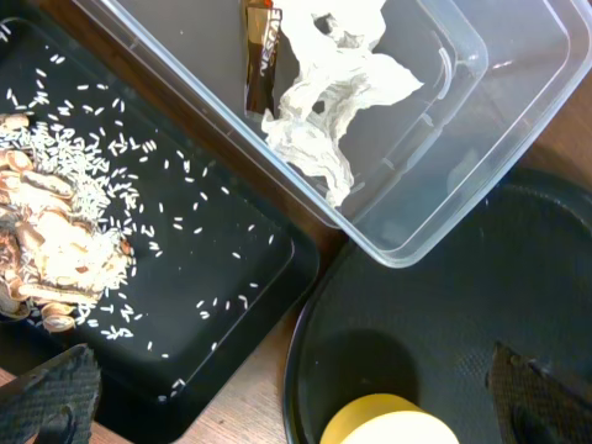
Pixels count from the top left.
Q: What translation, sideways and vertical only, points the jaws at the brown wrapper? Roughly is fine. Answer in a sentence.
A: I'd say 21 millimeters to the left and 55 millimeters up.
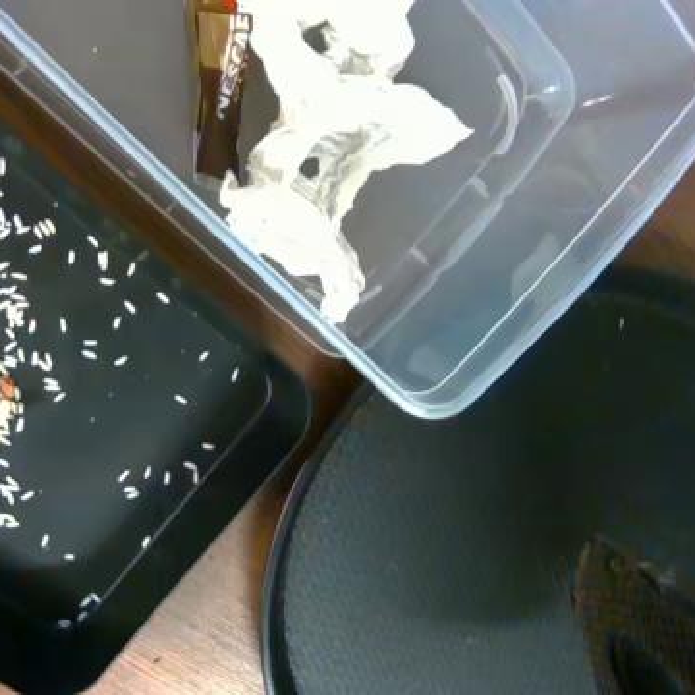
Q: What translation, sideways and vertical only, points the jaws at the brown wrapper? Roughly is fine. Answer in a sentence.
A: I'd say 22 millimeters to the left and 74 millimeters up.
